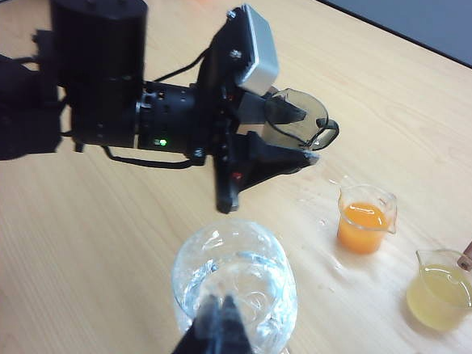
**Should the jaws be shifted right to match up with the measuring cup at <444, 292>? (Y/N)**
Y

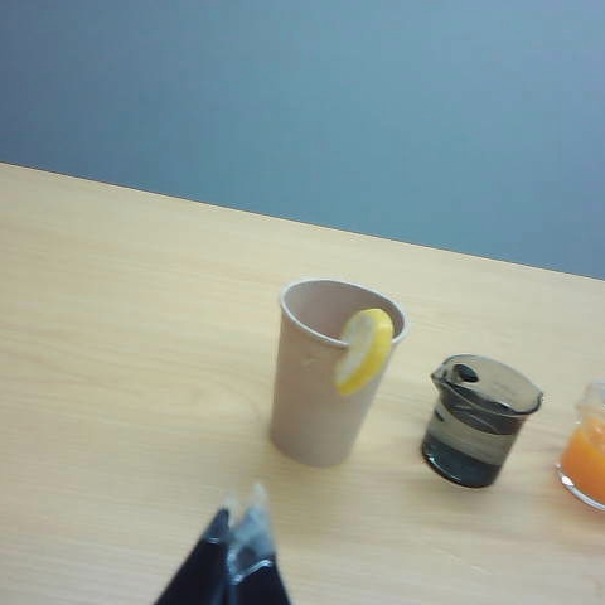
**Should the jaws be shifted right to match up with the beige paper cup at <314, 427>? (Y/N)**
Y

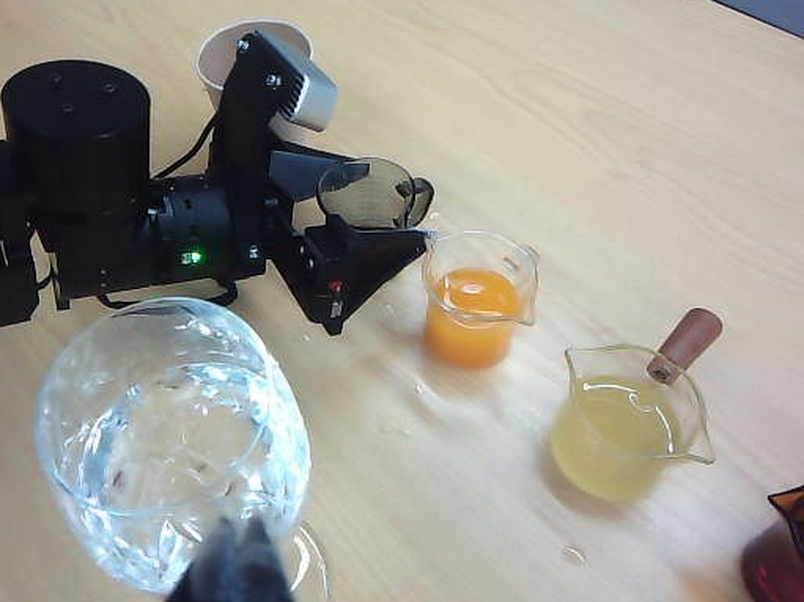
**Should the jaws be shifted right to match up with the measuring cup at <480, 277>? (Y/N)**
Y

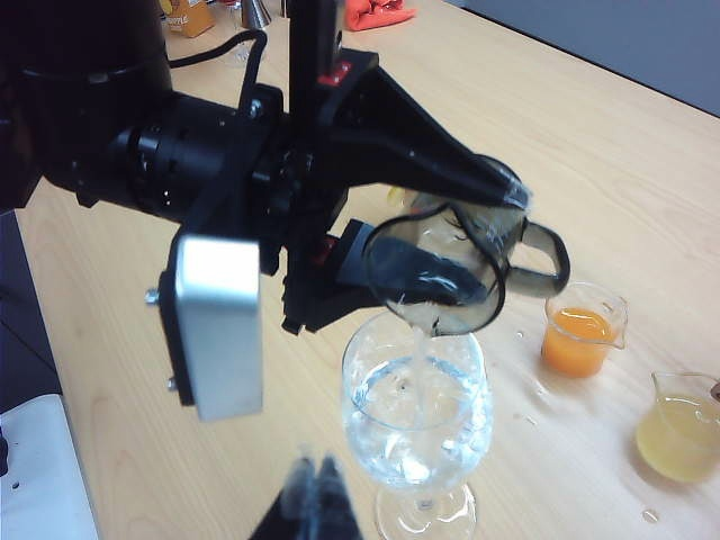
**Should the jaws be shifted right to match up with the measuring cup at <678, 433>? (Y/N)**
Y

